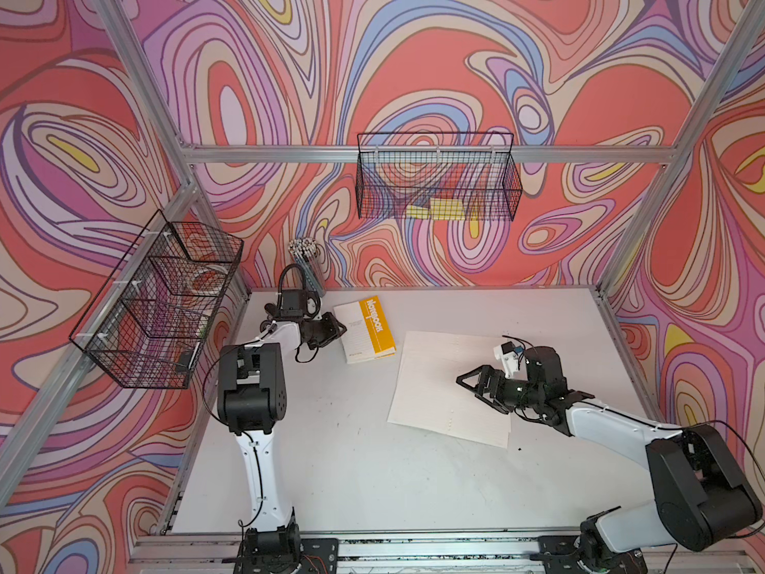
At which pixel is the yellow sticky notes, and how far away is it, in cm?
(436, 209), 83.7 cm
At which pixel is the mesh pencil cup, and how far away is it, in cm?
(305, 250), 106.7 cm
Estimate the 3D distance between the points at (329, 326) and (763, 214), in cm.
92.5
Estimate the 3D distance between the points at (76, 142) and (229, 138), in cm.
31.8
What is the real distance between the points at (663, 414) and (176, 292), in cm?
123.5
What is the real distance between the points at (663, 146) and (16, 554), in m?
1.442
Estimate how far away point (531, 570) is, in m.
0.737
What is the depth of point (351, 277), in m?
1.235
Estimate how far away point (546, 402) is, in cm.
69.1
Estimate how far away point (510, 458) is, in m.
0.890
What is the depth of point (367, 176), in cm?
98.6
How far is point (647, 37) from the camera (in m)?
0.756
